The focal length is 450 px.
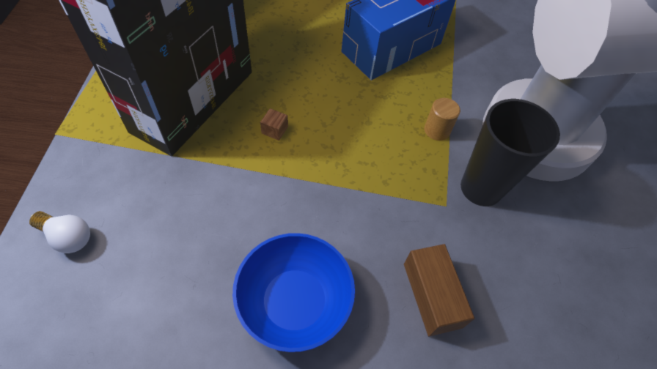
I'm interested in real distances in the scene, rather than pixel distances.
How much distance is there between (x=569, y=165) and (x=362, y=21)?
284mm

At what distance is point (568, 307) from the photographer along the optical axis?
43.7 cm

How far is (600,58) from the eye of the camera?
1.201 feet

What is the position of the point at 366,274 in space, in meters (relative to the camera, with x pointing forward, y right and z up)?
(0.444, 0.037, -0.089)

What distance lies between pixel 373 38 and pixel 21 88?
1.276 meters

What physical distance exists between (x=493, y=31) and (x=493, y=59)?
5.9 cm

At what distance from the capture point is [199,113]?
1.675ft

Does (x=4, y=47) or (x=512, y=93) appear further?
(x=4, y=47)

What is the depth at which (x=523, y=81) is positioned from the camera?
1.796ft

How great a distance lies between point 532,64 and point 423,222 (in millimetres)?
306

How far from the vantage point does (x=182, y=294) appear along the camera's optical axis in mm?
423

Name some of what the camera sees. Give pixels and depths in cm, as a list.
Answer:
- cup [504, 162]: 41.2 cm
- cylinder [441, 118]: 50.3 cm
- box [392, 31]: 53.0 cm
- bulb [62, 230]: 41.2 cm

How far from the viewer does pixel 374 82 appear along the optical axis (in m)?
0.581

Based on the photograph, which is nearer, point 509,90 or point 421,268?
point 421,268

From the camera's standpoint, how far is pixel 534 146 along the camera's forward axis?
444 mm

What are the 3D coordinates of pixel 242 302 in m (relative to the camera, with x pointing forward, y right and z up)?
(0.400, -0.077, -0.105)

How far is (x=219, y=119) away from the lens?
21.04 inches

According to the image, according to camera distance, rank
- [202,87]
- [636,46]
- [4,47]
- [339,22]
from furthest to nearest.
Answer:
1. [4,47]
2. [339,22]
3. [202,87]
4. [636,46]
